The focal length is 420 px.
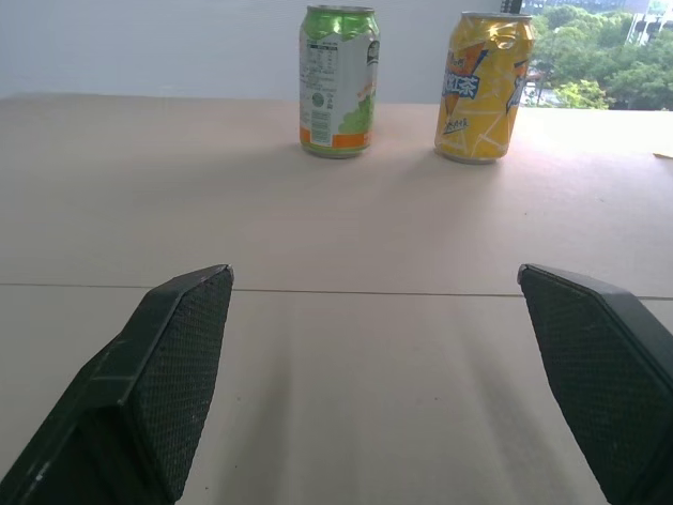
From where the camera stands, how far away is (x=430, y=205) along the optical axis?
29.5cm

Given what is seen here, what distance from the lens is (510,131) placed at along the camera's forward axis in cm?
35.3

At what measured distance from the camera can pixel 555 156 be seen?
1.297 feet

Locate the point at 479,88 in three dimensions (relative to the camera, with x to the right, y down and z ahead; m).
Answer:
(0.110, -0.127, 0.323)

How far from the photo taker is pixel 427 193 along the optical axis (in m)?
0.31

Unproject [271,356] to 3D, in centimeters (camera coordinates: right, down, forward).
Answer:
(-2.5, 4.0, 16.4)

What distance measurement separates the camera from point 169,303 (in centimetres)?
7.3

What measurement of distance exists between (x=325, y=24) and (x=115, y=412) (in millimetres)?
308

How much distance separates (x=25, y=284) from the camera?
197 millimetres

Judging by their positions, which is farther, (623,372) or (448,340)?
(448,340)

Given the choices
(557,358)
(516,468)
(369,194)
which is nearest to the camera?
(557,358)

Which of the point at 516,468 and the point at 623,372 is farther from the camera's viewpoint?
the point at 516,468

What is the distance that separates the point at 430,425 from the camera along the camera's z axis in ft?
0.46

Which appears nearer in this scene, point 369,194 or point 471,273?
point 471,273

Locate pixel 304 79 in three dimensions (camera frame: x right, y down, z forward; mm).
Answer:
(-25, -138, 338)

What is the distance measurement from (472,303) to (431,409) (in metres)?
0.07

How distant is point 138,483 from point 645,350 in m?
0.08

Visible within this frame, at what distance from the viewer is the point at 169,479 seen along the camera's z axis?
6.6 cm

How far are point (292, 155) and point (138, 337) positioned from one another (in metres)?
0.32

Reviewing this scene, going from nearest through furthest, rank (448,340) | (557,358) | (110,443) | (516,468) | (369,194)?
(110,443), (557,358), (516,468), (448,340), (369,194)

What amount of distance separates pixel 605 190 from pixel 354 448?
0.30m

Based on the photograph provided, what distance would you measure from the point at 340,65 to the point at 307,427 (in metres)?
0.26

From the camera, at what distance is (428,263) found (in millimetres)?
226
